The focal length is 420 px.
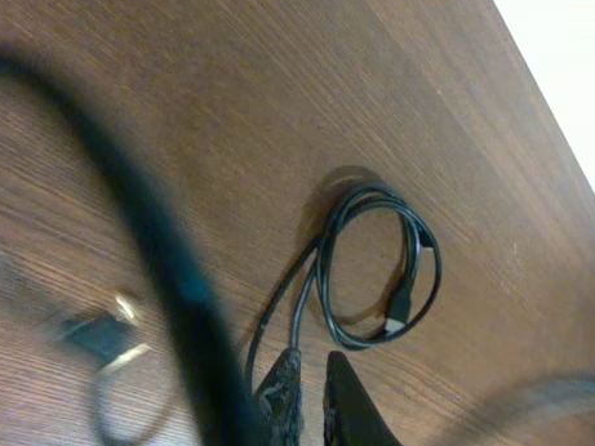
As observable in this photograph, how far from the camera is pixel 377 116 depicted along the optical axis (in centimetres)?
35.3

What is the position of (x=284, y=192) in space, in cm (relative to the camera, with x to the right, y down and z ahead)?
(-0.9, -2.2, 30.4)

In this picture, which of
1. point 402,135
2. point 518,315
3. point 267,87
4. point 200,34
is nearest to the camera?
point 200,34

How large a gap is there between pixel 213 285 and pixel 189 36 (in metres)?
0.155

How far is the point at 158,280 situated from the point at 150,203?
0.153 ft

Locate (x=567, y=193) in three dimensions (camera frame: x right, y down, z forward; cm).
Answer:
(39.6, -4.3, 58.9)

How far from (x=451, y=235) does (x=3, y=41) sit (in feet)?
1.266

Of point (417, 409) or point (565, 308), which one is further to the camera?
point (565, 308)

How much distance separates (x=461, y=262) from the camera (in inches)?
17.42

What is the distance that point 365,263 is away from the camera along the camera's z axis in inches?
14.09

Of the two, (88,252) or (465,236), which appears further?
(465,236)

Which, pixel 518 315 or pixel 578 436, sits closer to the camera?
pixel 518 315

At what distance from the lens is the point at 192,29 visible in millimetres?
258

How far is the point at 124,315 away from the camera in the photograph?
0.810 ft

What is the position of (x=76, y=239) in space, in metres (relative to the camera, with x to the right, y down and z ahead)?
(-0.117, 0.009, 0.230)

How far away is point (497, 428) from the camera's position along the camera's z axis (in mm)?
518

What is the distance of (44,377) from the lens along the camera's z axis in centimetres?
22.6

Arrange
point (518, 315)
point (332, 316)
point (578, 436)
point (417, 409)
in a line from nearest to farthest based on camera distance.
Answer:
point (332, 316)
point (417, 409)
point (518, 315)
point (578, 436)

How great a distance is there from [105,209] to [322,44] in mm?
194

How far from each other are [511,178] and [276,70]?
0.344m

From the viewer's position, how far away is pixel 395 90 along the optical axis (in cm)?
36.4

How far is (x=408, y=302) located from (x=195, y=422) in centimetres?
21.2

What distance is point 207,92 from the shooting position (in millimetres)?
265
